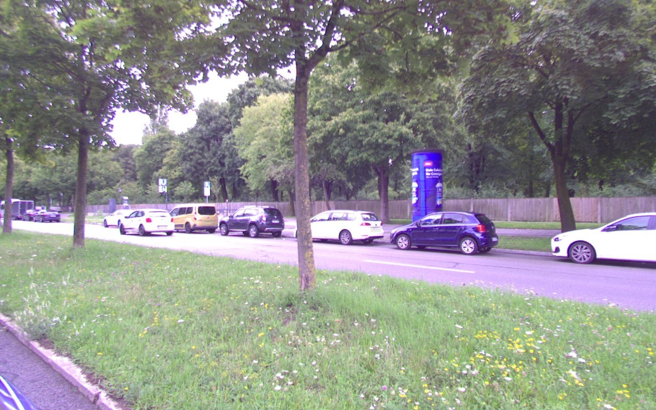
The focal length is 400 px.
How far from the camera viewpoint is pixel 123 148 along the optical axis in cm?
1199

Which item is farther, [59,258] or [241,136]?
[241,136]

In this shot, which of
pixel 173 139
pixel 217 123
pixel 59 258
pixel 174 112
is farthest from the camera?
pixel 173 139

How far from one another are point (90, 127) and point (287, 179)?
33.3 metres

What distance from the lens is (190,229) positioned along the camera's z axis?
81.3 ft

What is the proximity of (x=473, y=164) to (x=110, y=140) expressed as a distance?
1329 inches

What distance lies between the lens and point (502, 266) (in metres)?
10.3

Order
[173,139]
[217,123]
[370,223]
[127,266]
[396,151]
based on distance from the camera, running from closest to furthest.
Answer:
[127,266] < [370,223] < [396,151] < [217,123] < [173,139]

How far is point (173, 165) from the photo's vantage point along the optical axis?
232 ft

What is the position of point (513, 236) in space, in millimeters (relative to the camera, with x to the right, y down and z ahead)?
(8184, 1357, 17694)

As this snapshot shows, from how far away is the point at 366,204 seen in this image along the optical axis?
41.9m

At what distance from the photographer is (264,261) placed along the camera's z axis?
11.0m

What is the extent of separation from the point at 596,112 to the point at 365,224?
9349 millimetres

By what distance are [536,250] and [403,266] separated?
22.1 feet

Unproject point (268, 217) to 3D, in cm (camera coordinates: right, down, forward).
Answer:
(-307, 65, 2113)

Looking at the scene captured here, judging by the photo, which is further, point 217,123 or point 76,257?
point 217,123

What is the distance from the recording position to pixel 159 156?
78.2 meters

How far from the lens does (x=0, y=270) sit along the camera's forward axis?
26.5 feet

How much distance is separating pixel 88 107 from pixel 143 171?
74.1 metres

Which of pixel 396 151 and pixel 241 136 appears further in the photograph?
pixel 241 136

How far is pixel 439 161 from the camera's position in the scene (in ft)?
59.2

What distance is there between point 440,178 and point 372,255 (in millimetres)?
6593

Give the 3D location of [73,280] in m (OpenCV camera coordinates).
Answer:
(-4.39, 1.26, 7.08)
